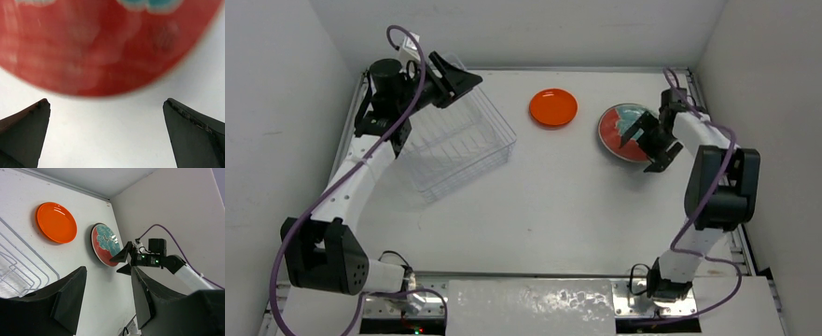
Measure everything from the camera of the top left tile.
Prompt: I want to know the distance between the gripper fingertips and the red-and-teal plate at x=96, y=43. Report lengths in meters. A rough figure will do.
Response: 0.05

